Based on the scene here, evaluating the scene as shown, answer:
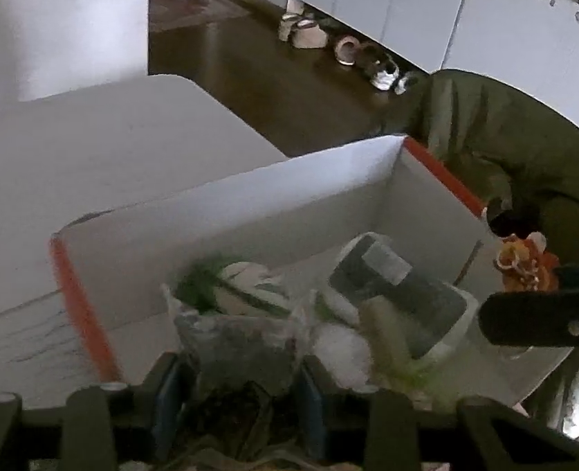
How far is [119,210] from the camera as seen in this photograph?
0.286m

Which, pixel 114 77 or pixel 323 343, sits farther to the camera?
pixel 114 77

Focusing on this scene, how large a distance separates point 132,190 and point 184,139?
9.6cm

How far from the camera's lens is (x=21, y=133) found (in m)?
0.491

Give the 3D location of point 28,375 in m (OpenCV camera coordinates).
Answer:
(-0.178, 0.096, 0.312)

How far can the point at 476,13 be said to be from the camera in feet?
5.681

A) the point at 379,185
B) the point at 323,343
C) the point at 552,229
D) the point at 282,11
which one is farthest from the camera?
the point at 282,11

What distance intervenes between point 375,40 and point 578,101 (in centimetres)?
97.0

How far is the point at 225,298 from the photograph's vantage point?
1.096ft

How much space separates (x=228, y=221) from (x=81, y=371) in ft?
0.477

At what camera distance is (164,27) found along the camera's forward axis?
7.841 ft

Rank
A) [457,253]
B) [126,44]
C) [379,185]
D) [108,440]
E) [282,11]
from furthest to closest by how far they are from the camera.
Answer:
1. [282,11]
2. [126,44]
3. [379,185]
4. [457,253]
5. [108,440]

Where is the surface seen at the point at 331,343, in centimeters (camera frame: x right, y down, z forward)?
(2.9, 7.3, 34.6)

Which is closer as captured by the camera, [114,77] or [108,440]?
[108,440]

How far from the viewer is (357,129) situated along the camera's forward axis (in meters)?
2.000

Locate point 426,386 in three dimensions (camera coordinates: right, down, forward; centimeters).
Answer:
(9.4, 10.1, 33.3)

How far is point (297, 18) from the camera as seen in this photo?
7.873ft

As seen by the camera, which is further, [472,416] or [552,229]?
[552,229]

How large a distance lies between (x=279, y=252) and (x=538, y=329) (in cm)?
27.2

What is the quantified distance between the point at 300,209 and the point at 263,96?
1784 mm

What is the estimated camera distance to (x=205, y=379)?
0.449 feet

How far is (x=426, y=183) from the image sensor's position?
39.3 centimetres

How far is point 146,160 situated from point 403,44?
6.092 feet
